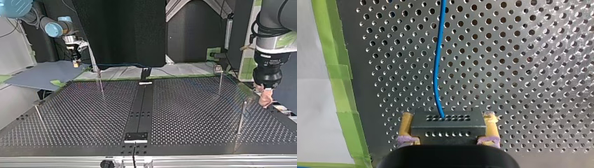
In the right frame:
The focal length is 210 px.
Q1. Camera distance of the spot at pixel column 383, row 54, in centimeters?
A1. Roughly 32.4cm

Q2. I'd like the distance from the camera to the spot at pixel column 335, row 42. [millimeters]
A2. Roughly 327mm

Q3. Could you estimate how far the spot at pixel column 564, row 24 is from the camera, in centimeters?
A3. Roughly 27.8cm

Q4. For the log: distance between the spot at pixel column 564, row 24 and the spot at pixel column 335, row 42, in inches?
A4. Roughly 13.0in

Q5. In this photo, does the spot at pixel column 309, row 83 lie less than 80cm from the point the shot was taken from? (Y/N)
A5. Y

